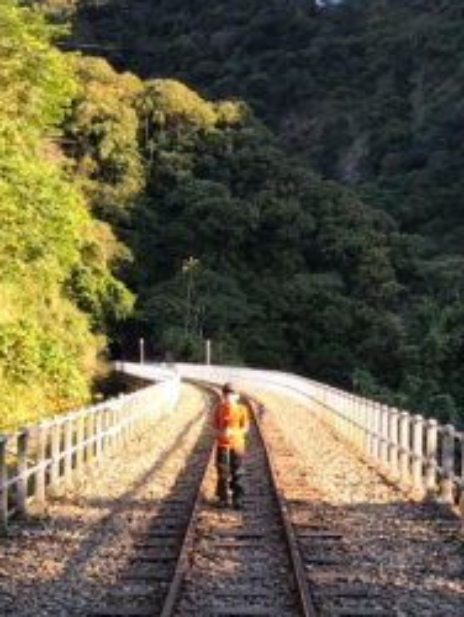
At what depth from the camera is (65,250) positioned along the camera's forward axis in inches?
1053

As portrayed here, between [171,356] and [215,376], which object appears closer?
[215,376]

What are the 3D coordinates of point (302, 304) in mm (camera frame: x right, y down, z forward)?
(4069, -173, 72177)

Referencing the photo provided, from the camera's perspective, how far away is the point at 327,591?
34.2 feet

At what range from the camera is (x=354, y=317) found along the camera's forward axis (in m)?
68.8

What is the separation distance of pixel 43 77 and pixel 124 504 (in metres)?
8.91

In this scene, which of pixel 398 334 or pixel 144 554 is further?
pixel 398 334

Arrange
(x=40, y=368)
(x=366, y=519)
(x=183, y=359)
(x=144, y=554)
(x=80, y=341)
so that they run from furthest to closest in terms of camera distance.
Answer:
1. (x=183, y=359)
2. (x=80, y=341)
3. (x=40, y=368)
4. (x=366, y=519)
5. (x=144, y=554)

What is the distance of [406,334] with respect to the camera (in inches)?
2317

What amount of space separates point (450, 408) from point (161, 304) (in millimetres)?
33301

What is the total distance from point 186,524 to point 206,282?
197 ft

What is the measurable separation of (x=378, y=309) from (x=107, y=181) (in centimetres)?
1828

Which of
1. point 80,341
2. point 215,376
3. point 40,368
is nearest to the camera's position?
point 40,368

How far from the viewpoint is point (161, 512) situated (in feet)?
49.9

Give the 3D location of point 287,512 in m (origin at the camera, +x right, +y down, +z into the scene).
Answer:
(0.68, 2.50, 15.03)

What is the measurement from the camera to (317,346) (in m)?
71.2

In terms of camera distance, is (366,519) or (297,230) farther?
(297,230)

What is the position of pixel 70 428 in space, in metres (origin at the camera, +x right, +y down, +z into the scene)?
(-2.38, 1.76, 18.03)

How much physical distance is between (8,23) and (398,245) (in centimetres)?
5698

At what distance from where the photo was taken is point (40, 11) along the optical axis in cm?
2331

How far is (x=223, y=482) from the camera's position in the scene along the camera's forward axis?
1570cm

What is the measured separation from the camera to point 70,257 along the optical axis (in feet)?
90.1

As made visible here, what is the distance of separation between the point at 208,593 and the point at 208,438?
17355mm
